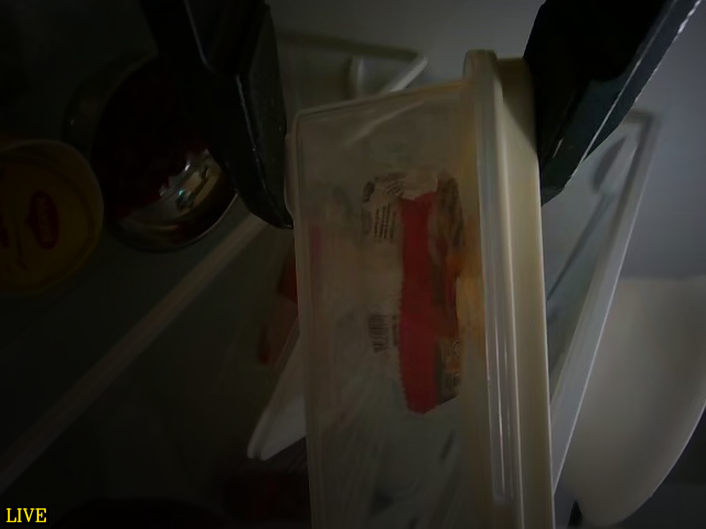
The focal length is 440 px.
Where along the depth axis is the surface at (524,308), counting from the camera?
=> About 7.9 cm
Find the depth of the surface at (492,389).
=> About 8.2 cm
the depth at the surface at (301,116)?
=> About 10.4 cm
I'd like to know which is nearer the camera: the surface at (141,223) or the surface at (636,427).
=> The surface at (636,427)
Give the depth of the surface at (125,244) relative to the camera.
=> About 36.4 cm
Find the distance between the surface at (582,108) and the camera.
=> About 6.9 cm
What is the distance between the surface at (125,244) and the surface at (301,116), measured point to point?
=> About 31.6 cm
